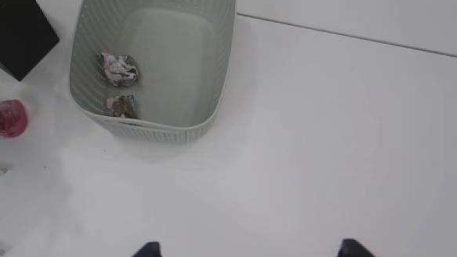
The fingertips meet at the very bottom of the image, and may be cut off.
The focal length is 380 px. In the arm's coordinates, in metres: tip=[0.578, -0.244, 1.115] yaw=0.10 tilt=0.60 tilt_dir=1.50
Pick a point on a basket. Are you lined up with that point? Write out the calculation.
Basket: at (178, 38)
Going straight down, the gripper lands at: (209, 238)
Gap right in the picture ≈ -0.041 m
Gap up in the picture ≈ 0.254 m
Picture right, in the arm's axes = (cos(yaw), sin(yaw)) = (cos(0.10), sin(0.10)) = (0.995, 0.100)
Picture up, in the arm's axes = (-sin(yaw), cos(yaw)) = (-0.100, 0.995)
Move = gap right · picture right + gap up · picture up = -0.041 · (0.995, 0.100) + 0.254 · (-0.100, 0.995) = (-0.066, 0.249) m
Goal = tip + move = (0.578, -0.244) + (-0.066, 0.249) = (0.512, 0.005) m
Distance to move = √((-0.066)² + 0.249²) = 0.258 m
Lined up (within 0.02 m)? 0.258 ≥ 0.02, so no
